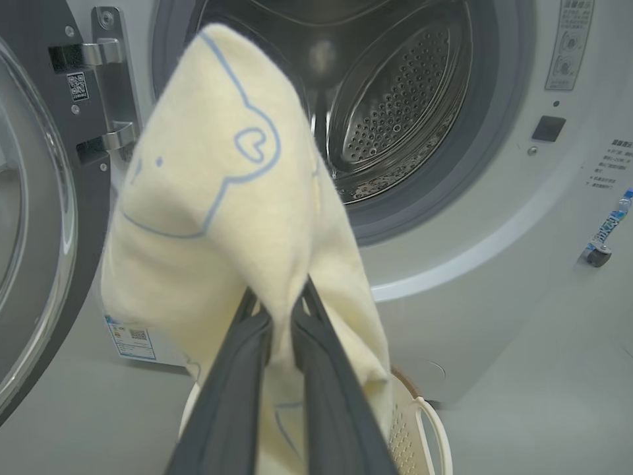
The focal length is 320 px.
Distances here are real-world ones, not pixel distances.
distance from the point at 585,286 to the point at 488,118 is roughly 84.2 cm
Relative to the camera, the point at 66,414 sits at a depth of 45.2 cm.
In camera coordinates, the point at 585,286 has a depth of 90.1 cm.
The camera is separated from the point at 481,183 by 34.3 cm.
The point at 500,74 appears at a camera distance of 27.9 cm.
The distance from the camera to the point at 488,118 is 30.1 cm.
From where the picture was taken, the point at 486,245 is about 37.3 cm away.
